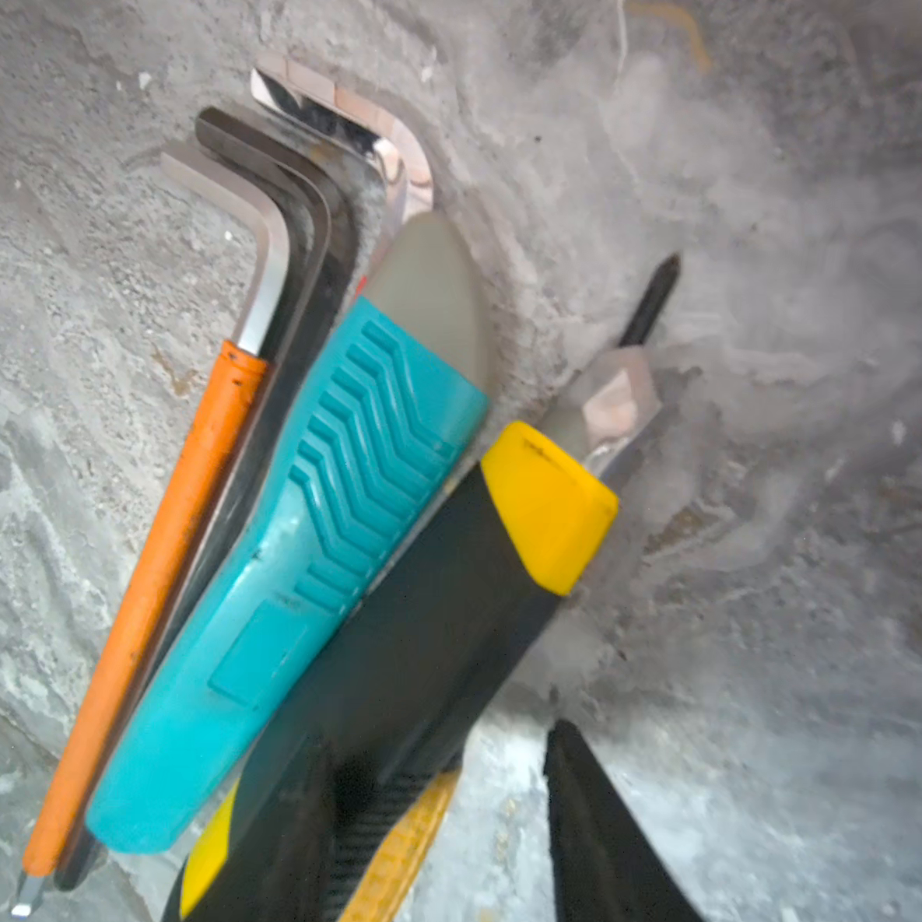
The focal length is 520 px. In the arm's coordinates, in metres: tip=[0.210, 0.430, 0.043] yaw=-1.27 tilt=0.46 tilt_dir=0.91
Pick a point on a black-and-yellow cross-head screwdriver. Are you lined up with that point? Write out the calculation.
Black-and-yellow cross-head screwdriver: at (289, 867)
Spot straight below the gripper: (425, 756)
Offset right in the picture ≈ -0.008 m
Offset up in the picture ≈ 0.006 m, ignoring height (the point only appears below the landing spot because of the viewpoint)
Picture right, in the arm's axes = (cos(yaw), sin(yaw)) = (cos(-1.27), sin(-1.27)) = (0.296, -0.955)
Picture up, in the arm's axes = (-sin(yaw), cos(yaw)) = (0.955, 0.296)
Move = offset right · picture right + offset up · picture up = -0.008 · (0.296, -0.955) + 0.006 · (0.955, 0.296) = (0.003, 0.009) m
New position = tip + move = (0.210, 0.430) + (0.003, 0.009) = (0.213, 0.439) m
Distance to move = √(0.003² + 0.009²) = 0.009 m
Lined up (within 0.02 m)? 0.009 < 0.02, so yes
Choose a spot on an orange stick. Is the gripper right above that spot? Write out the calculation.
Orange stick: at (237, 374)
Spot straight below the gripper: (425, 756)
Offset right in the picture ≈ -0.049 m
Offset up in the picture ≈ 0.065 m
Picture right, in the arm's axes = (cos(yaw), sin(yaw)) = (cos(-1.27), sin(-1.27)) = (0.296, -0.955)
Picture up, in the arm's axes = (-sin(yaw), cos(yaw)) = (0.955, 0.296)
Move = offset right · picture right + offset up · picture up = -0.049 · (0.296, -0.955) + 0.065 · (0.955, 0.296) = (0.048, 0.066) m
New position = tip + move = (0.210, 0.430) + (0.048, 0.066) = (0.258, 0.496) m
Distance to move = √(0.048² + 0.066²) = 0.082 m
Lined up (within 0.02 m)? 0.082 ≥ 0.02, so no
